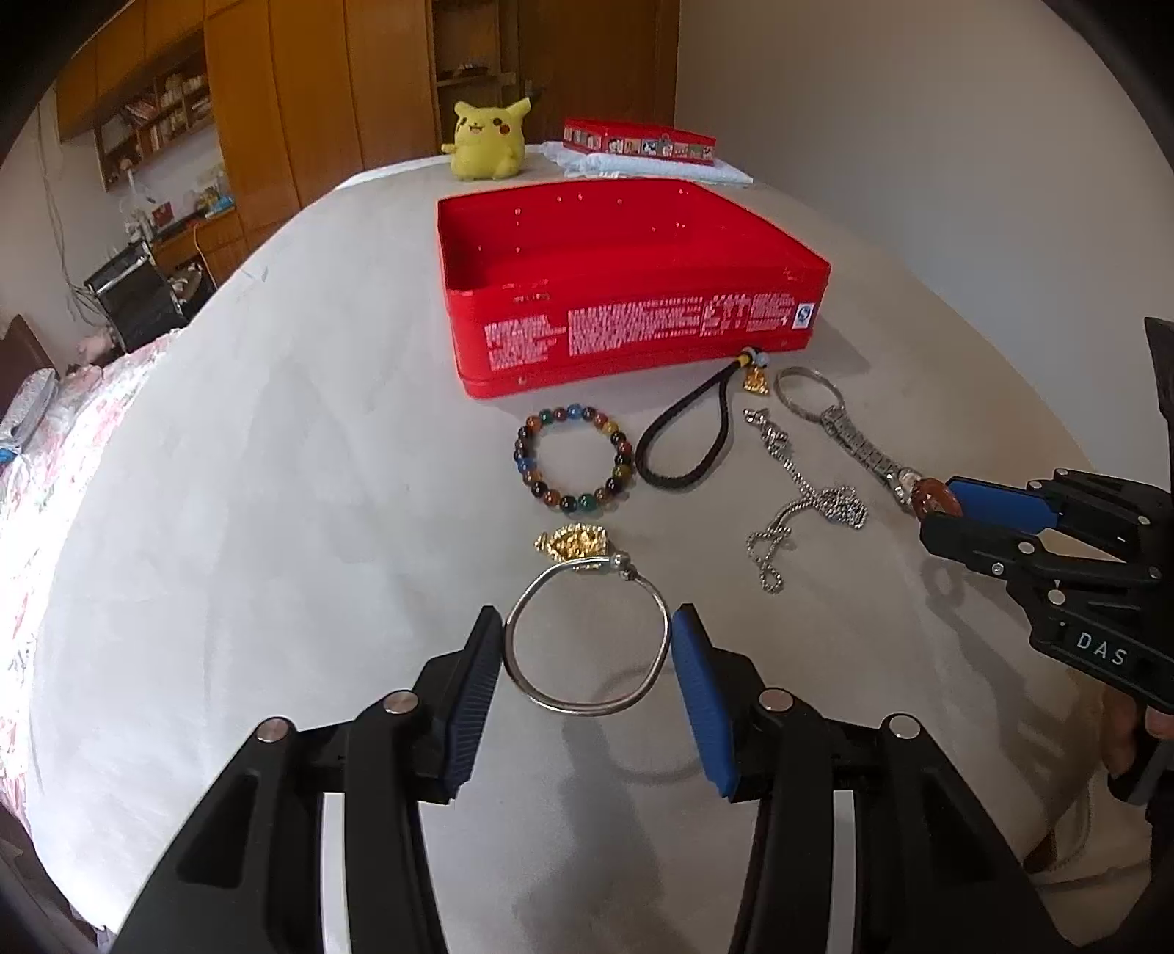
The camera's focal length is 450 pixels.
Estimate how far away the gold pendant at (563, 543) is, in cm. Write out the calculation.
Real size ~ 3.0 cm
Edge pixels: (534, 548), (607, 537)
Apparent size = sqrt((607 - 534)**2 + (548 - 537)**2) = 74 px
Distance from the camera = focal length * real size / apparent size = 450 * 3.0 / 74 = 18.2 cm
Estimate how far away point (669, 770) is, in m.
0.131
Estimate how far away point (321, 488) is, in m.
0.204
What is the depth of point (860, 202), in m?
0.979
